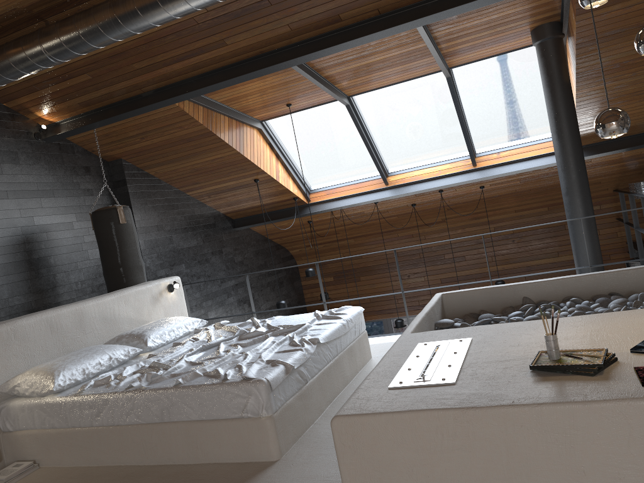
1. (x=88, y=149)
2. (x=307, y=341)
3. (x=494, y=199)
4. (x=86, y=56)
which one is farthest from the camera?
(x=494, y=199)

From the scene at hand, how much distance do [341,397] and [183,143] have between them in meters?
4.25

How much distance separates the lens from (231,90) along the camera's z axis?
6.42 metres

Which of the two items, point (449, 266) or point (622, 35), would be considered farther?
point (449, 266)

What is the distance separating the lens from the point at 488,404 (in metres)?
2.09

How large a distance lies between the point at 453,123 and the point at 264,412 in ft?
18.9

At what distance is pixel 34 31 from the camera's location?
4.59 m

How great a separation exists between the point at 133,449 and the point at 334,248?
7.96m

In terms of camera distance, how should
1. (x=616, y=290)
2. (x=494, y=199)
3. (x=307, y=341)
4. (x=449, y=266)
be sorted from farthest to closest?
(x=449, y=266) → (x=494, y=199) → (x=616, y=290) → (x=307, y=341)

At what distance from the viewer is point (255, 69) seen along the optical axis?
5.26 meters

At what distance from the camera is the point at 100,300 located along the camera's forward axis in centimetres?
456

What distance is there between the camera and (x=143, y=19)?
4.23 m

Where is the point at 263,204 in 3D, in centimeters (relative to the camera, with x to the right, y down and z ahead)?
(-92, -57, 880)

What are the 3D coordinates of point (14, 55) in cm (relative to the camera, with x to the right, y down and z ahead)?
(-255, -154, 464)

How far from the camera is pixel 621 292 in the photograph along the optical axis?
4134 mm

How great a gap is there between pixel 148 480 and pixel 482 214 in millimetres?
7949

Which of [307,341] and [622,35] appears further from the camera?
[622,35]

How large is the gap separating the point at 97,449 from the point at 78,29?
10.3ft

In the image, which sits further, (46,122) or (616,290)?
(46,122)

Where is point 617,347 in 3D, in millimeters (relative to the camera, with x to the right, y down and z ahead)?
(1295, 469, 2441)

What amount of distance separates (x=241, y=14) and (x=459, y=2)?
1.80 m

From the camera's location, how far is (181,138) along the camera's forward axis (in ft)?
21.9

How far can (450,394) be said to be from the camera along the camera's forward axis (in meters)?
2.27
